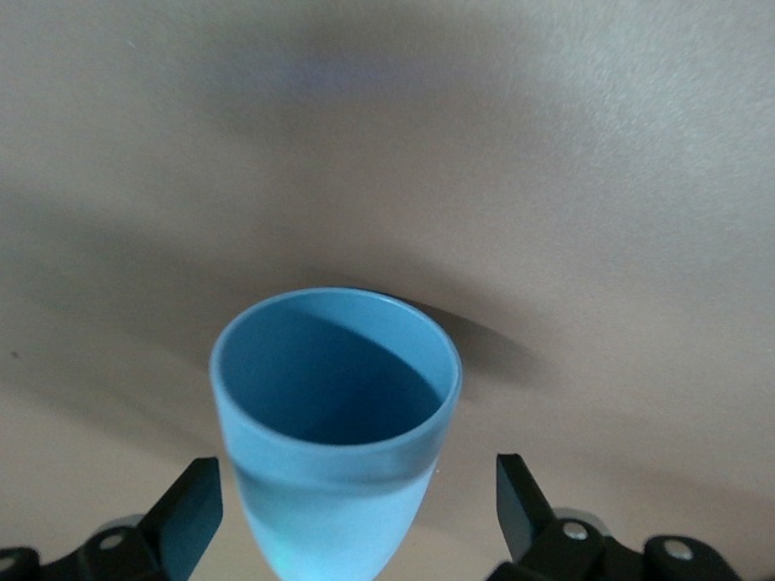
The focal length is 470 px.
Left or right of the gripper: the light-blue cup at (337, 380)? Left.
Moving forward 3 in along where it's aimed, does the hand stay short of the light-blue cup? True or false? False.
